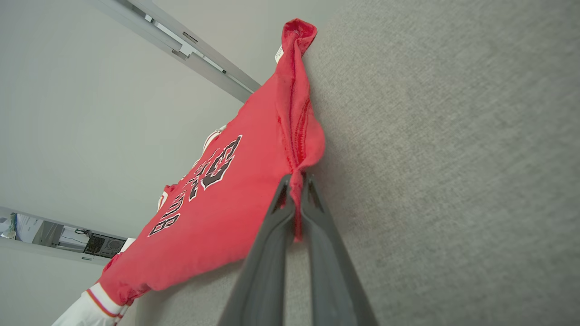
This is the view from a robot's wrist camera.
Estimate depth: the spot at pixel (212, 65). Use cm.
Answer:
I'd say 57.5 centimetres.
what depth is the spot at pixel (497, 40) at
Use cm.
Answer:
I'd estimate 11.5 centimetres.
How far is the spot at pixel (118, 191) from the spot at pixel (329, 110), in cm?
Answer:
Somewhere around 95.7 centimetres.
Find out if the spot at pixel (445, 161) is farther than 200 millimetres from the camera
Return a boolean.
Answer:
false
